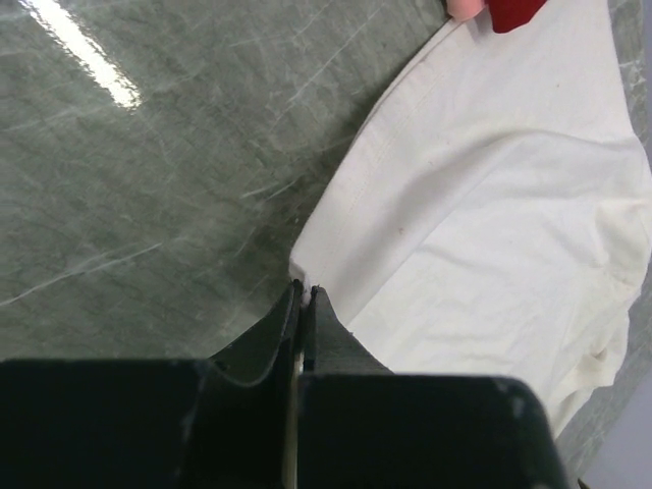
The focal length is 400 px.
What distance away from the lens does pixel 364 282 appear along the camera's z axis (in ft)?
0.945

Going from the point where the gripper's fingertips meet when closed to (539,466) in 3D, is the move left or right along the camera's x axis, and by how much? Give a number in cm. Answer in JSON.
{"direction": "right", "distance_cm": 2.2}

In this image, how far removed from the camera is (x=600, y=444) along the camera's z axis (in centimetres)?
77.6

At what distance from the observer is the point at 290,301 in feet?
0.404

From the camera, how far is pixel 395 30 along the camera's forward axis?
9.77 inches

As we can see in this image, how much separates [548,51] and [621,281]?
1.228 feet

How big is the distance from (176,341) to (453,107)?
24.3cm

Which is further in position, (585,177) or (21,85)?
(585,177)

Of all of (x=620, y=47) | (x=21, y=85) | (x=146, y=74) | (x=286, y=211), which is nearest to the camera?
(x=21, y=85)

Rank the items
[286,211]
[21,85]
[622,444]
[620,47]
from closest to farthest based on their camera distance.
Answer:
[21,85] → [286,211] → [620,47] → [622,444]

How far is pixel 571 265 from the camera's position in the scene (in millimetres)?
466

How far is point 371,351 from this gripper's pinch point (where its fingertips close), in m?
0.187

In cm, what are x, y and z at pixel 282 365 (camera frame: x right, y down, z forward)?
(-0.8, 2.3, 7.9)

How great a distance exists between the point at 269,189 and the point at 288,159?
0.069 feet

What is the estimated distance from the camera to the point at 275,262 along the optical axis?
0.245m

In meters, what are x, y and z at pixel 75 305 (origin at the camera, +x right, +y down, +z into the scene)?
(-0.119, 0.028, 0.189)

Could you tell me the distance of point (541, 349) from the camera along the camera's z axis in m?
0.490

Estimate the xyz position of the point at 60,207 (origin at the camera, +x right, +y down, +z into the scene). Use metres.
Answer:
(-0.117, -0.018, 0.175)

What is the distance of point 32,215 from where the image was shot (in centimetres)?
17.0

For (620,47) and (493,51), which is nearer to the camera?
(493,51)

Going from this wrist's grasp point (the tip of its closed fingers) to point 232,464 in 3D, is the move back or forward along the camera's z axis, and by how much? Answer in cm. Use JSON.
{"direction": "back", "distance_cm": 9.9}

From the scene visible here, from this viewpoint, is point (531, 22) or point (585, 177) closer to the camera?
point (531, 22)

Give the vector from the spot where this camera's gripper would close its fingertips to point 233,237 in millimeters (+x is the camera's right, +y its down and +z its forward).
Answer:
(-45, -23, 76)

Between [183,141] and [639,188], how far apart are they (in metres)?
0.535

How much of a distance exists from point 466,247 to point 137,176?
26.8cm

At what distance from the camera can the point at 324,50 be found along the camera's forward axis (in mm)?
225

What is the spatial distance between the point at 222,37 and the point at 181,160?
6.3 cm
